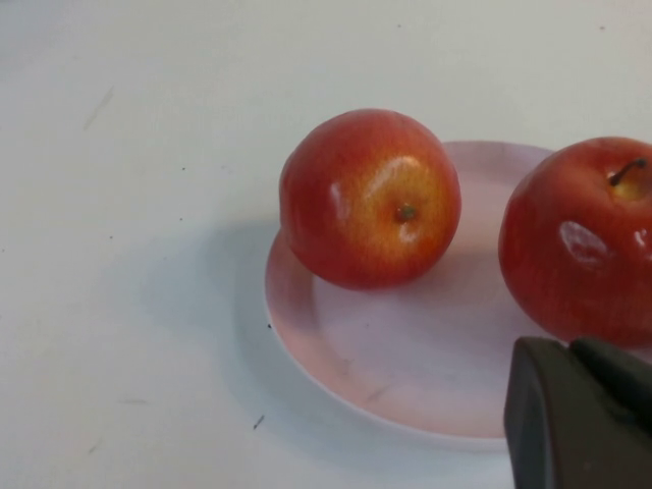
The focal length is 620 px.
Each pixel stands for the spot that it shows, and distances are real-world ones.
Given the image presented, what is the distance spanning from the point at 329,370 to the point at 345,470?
0.046 metres

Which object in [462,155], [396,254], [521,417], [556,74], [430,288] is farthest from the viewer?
[556,74]

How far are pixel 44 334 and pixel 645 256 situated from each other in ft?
0.874

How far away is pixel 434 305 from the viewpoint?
28.5 centimetres

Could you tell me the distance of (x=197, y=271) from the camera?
0.325m

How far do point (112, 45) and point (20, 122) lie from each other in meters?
0.127

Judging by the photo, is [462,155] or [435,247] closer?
[435,247]

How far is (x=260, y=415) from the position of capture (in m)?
0.257

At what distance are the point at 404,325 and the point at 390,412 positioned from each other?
0.144ft

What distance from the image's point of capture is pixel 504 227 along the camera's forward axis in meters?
0.243

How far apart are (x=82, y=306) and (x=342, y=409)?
0.497 feet

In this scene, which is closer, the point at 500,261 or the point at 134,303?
the point at 500,261

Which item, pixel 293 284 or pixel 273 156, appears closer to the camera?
pixel 293 284

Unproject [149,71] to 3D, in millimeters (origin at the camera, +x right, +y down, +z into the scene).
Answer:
(-141, -152, 507)

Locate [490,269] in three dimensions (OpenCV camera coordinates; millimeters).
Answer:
(80, 5, 296)

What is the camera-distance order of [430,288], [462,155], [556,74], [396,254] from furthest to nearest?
1. [556,74]
2. [462,155]
3. [430,288]
4. [396,254]

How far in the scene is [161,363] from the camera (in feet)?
0.933

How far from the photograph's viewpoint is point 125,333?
0.300 metres

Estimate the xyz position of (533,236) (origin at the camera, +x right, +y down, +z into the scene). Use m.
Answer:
(0.076, -0.008, 0.224)

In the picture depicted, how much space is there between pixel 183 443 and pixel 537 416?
0.644 feet

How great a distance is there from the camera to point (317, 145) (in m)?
0.234

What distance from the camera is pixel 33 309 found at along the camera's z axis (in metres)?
0.322

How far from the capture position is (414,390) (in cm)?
25.4
